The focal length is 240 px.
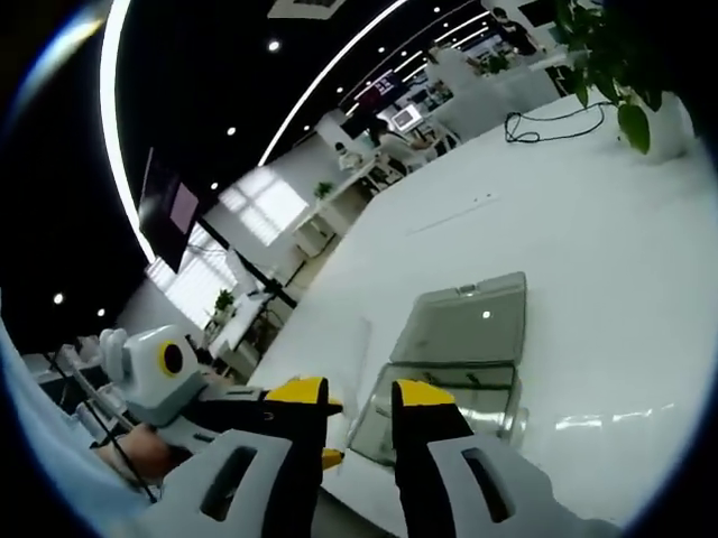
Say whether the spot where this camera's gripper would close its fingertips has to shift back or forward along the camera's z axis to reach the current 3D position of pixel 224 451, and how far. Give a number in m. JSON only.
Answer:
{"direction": "back", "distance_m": 0.081}

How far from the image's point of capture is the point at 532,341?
0.631ft

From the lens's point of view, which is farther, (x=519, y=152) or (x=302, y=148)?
(x=302, y=148)

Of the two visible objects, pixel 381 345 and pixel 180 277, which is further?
pixel 180 277

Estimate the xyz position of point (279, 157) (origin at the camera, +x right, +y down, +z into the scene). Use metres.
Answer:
(-1.959, -2.864, 5.086)

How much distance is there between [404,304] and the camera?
41.1 cm

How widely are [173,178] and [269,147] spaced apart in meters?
4.958

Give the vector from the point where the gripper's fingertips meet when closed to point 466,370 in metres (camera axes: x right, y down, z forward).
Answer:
(0.099, 0.032, 0.075)

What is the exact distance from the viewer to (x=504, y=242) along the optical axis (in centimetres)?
32.3

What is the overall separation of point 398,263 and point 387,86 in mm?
2477

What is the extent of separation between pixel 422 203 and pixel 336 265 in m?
0.387

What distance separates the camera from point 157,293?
132.79 inches

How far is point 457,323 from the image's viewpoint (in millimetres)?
262

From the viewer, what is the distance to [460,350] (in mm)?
229

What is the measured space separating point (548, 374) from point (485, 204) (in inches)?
14.87

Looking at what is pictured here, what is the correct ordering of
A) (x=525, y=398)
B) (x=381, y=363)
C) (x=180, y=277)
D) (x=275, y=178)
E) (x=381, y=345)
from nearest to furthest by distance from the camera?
(x=525, y=398) → (x=381, y=363) → (x=381, y=345) → (x=180, y=277) → (x=275, y=178)

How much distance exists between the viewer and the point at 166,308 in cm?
343.0

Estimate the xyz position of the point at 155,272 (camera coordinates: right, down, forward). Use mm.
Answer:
(-4033, -25, 3393)

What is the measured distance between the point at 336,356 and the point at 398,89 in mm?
2669

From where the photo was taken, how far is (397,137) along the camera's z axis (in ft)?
5.731

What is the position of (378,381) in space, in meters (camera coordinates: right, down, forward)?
(0.022, 0.127, 0.260)

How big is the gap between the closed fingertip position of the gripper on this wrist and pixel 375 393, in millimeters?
147

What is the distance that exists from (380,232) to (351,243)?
0.197 m

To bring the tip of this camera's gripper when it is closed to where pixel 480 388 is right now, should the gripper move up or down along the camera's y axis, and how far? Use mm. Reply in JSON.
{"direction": "down", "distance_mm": 57}

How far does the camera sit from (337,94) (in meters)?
4.338

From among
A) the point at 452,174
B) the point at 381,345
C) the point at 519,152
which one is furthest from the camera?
the point at 452,174
